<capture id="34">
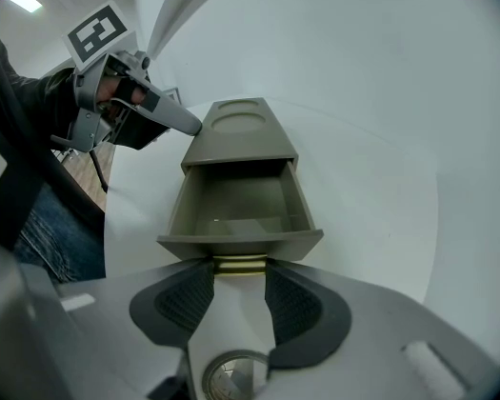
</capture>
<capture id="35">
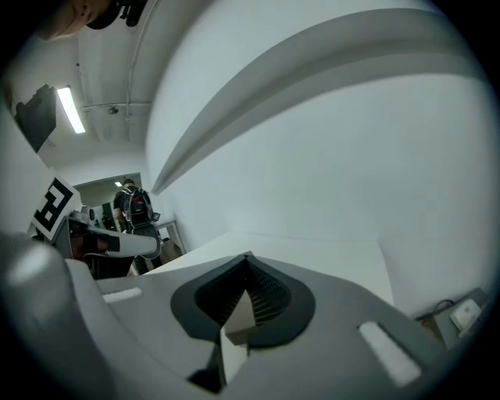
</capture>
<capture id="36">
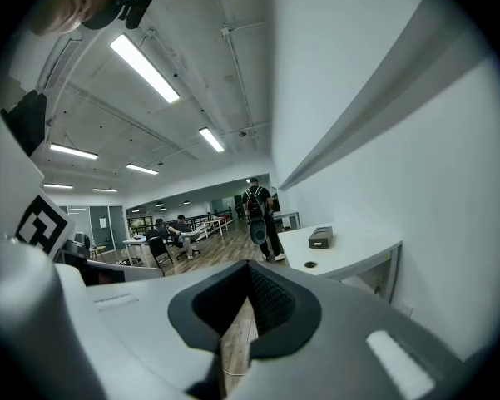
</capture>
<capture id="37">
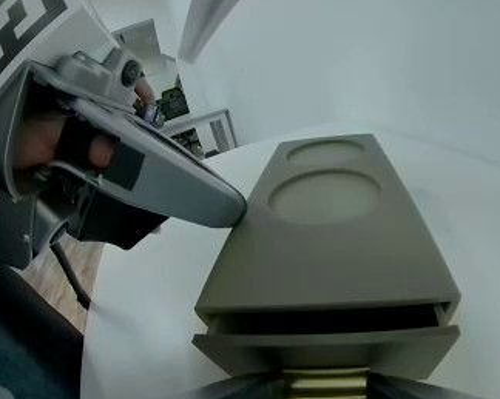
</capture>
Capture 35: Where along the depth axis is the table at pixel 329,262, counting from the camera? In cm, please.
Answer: 30.6 centimeters
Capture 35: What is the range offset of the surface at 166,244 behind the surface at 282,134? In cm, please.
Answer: 216.6 centimeters
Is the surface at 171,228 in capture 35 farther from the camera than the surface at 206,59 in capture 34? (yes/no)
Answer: yes
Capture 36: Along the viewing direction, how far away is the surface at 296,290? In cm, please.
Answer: 6.1 centimeters
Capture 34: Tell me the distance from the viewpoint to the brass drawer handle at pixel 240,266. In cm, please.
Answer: 11.2 centimeters
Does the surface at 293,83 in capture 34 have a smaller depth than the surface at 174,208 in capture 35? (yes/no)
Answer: yes
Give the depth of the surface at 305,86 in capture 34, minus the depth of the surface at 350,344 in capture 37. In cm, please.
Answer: 30.2 centimeters
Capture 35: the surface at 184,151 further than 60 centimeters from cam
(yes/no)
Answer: yes
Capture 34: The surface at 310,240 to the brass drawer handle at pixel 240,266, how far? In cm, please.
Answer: 5.9 centimeters
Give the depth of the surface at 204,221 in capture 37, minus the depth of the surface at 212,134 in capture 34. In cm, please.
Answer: -2.8 centimeters
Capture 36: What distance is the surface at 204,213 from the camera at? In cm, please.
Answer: 508.8 centimeters
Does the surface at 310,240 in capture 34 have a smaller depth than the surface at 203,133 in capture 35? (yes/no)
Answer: yes
